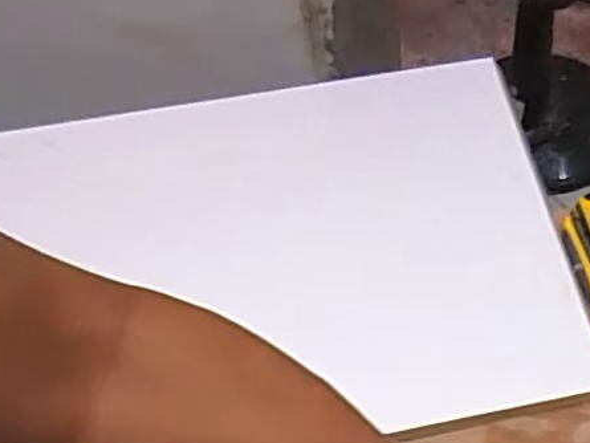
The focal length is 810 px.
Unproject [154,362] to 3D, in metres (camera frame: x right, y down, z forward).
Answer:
(-0.055, 0.056, 0.344)

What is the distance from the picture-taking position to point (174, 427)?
34.7 cm

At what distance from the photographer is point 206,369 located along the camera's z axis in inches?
13.82

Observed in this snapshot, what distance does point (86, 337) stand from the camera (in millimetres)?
327

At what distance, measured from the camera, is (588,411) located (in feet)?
1.947

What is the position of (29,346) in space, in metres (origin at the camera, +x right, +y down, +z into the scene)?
(-0.090, 0.043, 0.306)

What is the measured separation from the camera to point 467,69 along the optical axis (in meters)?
0.780

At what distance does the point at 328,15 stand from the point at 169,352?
703mm

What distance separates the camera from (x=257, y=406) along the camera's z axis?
358mm

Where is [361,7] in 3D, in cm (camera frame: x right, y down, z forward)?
(8.0, -25.8, 96.6)

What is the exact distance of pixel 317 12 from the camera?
3.209 ft

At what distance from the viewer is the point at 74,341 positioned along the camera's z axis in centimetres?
32.1

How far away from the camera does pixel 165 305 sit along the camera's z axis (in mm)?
368
